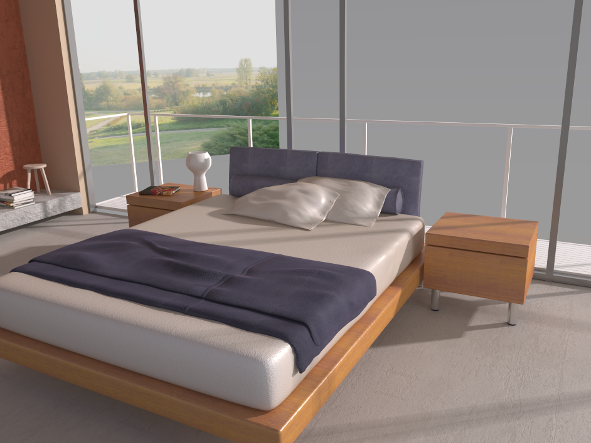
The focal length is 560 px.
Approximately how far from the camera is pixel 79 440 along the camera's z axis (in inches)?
102

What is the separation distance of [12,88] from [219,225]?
145 inches

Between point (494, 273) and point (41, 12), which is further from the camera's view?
point (41, 12)

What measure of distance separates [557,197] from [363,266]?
1856mm

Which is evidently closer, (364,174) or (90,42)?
(364,174)

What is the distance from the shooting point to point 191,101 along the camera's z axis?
23.2 m

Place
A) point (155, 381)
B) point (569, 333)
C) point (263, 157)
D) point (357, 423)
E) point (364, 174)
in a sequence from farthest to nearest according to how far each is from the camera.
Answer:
point (263, 157)
point (364, 174)
point (569, 333)
point (357, 423)
point (155, 381)

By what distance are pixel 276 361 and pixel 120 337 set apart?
771mm

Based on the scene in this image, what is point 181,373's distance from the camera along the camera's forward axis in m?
2.37

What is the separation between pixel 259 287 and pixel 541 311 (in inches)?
83.5

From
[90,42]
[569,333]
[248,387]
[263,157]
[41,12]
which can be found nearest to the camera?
[248,387]

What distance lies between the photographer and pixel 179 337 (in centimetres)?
236

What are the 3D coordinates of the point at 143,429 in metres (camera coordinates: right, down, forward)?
(-0.72, 0.99, 2.65)

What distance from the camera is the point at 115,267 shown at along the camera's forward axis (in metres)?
3.06

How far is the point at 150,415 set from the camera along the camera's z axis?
108 inches

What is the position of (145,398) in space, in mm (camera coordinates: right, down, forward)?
(-662, 782, 2463)

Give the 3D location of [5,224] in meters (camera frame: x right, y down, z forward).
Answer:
(-2.91, 0.03, 5.54)

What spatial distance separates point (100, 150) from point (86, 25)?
4.80 meters

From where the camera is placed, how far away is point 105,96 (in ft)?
71.8

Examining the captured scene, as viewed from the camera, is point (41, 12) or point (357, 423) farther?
point (41, 12)

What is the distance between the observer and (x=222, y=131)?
2404 cm

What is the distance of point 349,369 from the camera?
274 centimetres

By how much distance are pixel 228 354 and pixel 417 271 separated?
71.7 inches
